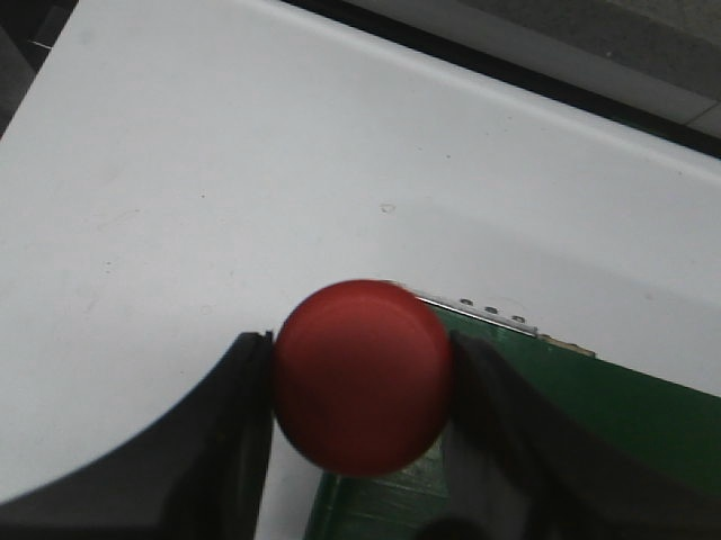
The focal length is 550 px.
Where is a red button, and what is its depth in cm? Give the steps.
Position in the image: (362, 368)
Opposite edges: (362, 280), (362, 475)
Size in pixels = 475 − 280 = 195 px
Actual size ≈ 3.9 cm
Depth = focal length × actual size ÷ size in pixels = 550 × 3.9 ÷ 195 = 11.0 cm
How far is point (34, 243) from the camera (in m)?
0.314
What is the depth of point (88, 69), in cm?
34.7
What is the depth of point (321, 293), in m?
0.121
